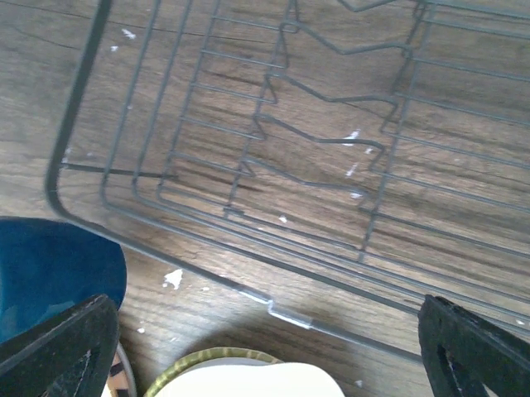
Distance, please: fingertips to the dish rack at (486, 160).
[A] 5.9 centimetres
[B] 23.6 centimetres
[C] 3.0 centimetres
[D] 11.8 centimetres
B
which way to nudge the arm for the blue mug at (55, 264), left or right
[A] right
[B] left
B
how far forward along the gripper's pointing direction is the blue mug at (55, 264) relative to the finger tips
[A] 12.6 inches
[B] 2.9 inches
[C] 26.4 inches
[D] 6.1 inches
B
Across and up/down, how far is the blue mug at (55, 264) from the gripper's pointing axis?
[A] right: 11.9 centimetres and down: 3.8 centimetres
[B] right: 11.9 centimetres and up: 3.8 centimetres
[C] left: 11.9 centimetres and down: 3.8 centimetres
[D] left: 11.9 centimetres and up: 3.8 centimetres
C
